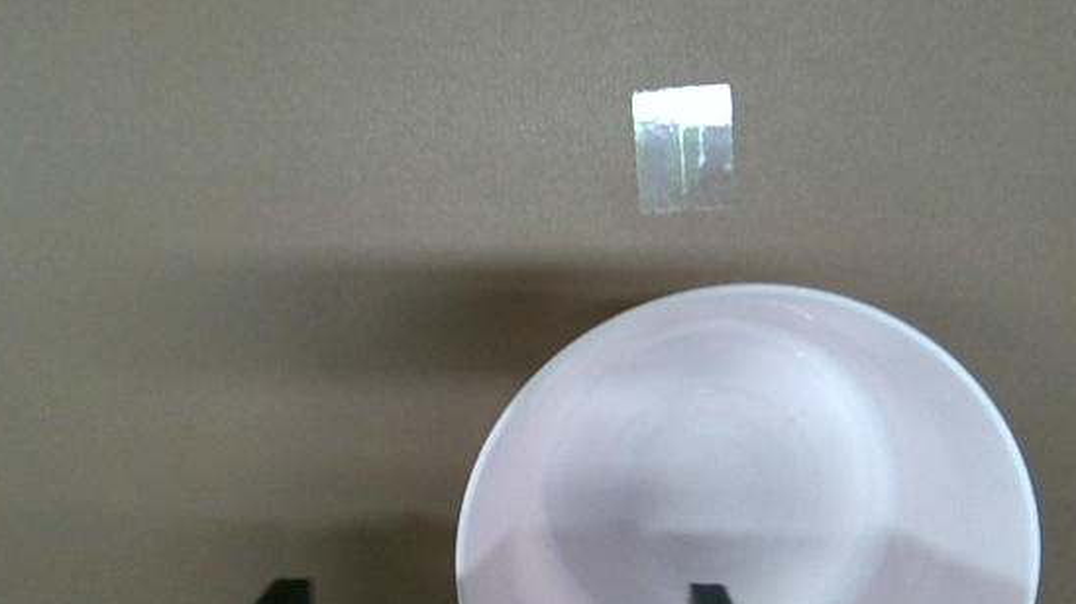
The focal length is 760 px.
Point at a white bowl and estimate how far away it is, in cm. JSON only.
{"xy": [780, 444], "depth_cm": 19.8}
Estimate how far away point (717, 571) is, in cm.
20.5
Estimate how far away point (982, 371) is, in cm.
19.6
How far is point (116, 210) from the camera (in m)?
0.196
